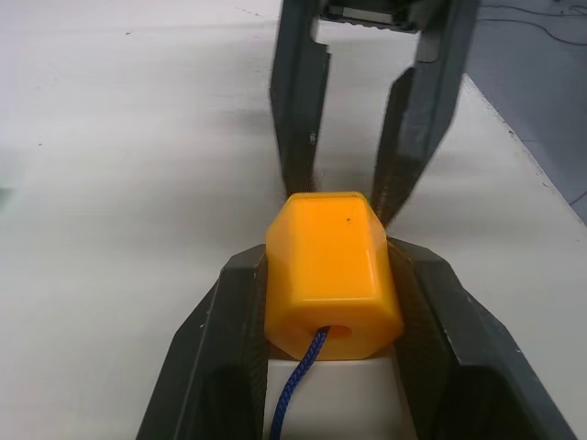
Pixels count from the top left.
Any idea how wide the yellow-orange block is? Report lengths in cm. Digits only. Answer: 2.8
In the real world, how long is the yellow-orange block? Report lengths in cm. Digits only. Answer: 4.0
